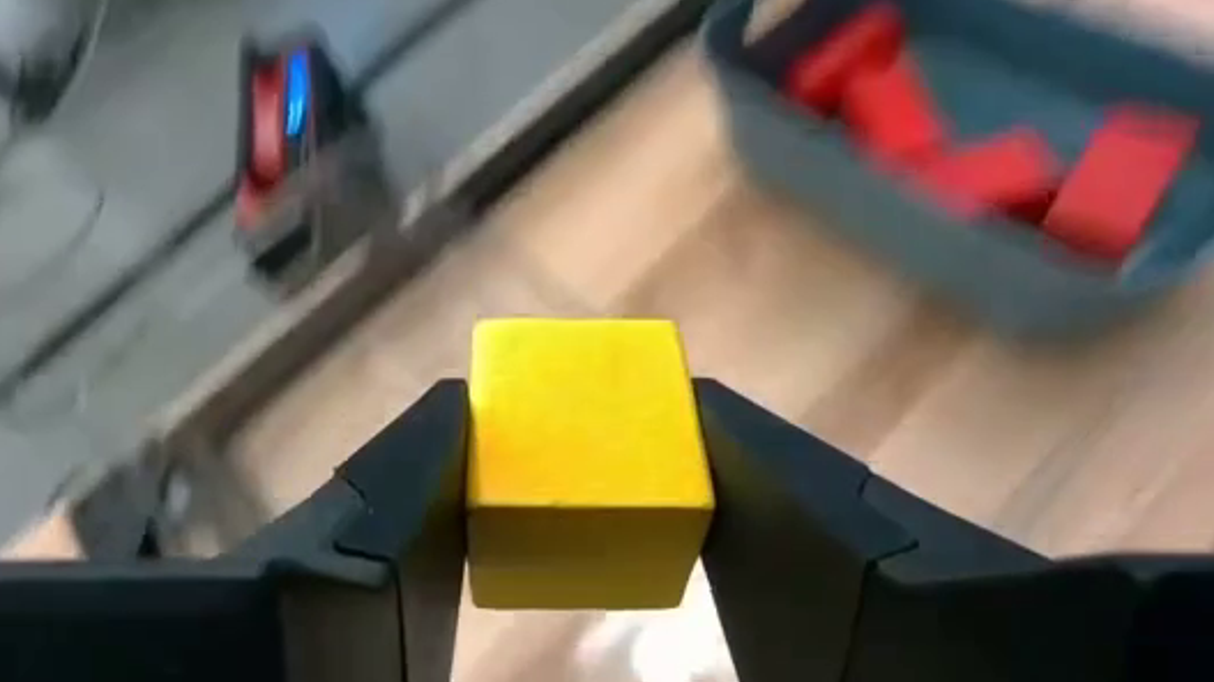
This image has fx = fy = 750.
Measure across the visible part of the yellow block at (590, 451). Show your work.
Real span ≈ 4.2 cm
Opposite edges: (590, 319), (590, 609)
Apparent span = 609 - 319 = 290 px
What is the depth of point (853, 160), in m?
0.274
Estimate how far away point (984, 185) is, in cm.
30.3
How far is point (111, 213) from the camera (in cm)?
194.2
